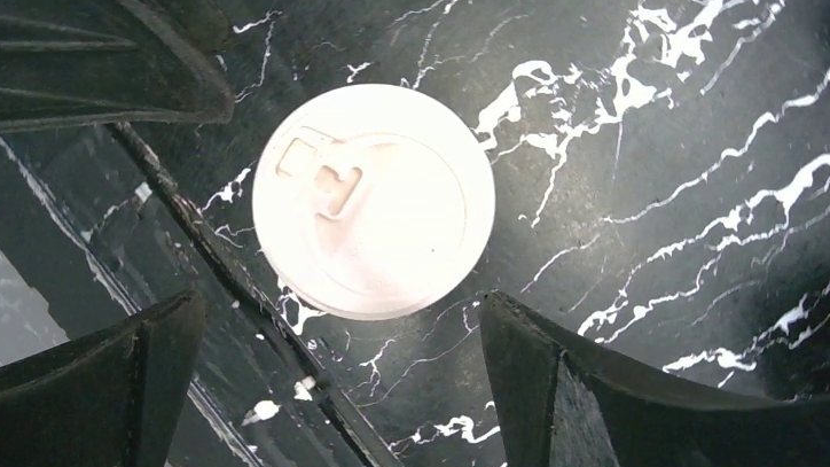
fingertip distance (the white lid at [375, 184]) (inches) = 2
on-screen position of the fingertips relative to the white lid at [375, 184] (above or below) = below
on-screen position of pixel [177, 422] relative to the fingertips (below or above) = below
